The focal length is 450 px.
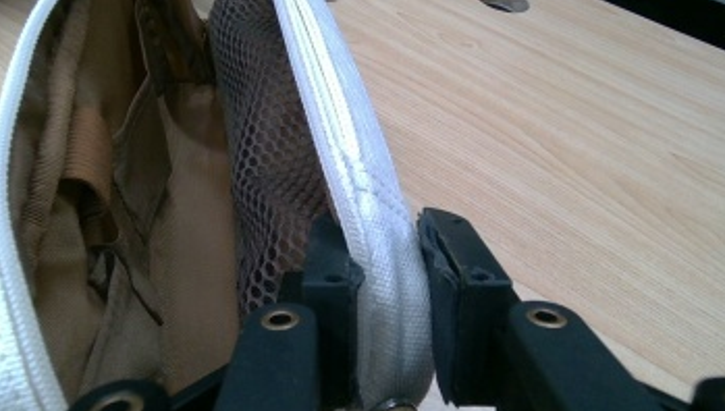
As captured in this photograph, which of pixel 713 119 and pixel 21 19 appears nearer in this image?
pixel 21 19

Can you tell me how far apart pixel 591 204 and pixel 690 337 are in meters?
0.081

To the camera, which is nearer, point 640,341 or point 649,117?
point 640,341

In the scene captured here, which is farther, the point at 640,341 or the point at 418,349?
the point at 640,341

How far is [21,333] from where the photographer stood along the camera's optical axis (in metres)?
0.077

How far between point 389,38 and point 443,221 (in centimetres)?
27.3

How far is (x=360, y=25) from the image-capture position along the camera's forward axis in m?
0.340

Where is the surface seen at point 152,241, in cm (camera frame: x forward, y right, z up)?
(19.3, -9.1, -1.6)

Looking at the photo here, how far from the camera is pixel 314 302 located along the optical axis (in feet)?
0.238

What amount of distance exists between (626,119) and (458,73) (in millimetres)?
120

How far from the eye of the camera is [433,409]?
0.564 ft

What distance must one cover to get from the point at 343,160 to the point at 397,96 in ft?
0.705

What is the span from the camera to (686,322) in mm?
217

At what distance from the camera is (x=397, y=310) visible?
8.1 cm

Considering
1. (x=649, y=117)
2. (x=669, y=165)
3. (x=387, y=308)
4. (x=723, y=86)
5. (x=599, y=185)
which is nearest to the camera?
(x=387, y=308)

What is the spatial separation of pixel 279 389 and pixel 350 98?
0.196 feet

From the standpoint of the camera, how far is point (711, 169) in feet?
0.969

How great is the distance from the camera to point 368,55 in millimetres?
317

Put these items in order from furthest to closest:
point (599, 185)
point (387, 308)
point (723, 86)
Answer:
point (723, 86)
point (599, 185)
point (387, 308)

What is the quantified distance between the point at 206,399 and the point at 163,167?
174 mm

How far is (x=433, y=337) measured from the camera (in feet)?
0.273

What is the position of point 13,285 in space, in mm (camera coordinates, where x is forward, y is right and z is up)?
(81, -65, -15)

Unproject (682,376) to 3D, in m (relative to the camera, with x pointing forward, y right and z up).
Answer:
(0.198, 0.139, -0.075)
